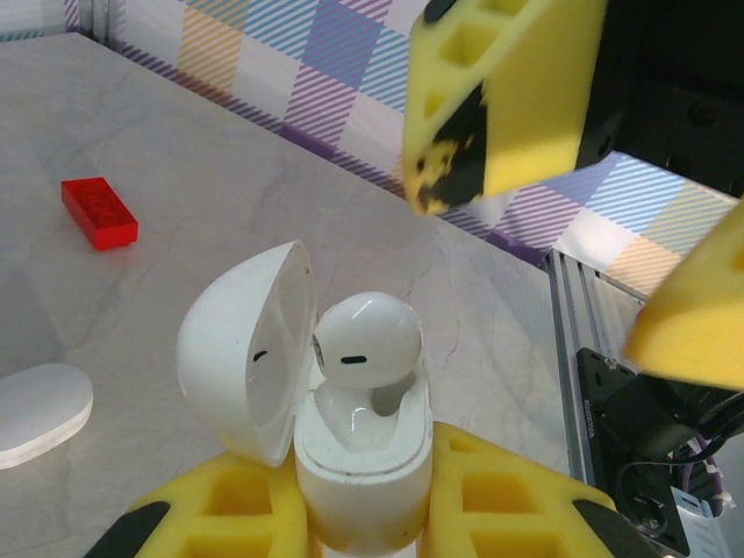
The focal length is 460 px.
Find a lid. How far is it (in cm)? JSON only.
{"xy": [244, 349], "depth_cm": 5.8}
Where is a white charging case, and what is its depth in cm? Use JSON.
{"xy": [360, 459], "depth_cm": 5.9}
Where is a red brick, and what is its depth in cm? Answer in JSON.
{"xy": [99, 213], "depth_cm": 34.6}
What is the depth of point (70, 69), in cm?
52.6
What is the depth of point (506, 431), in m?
0.373
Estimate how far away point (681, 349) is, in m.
0.057
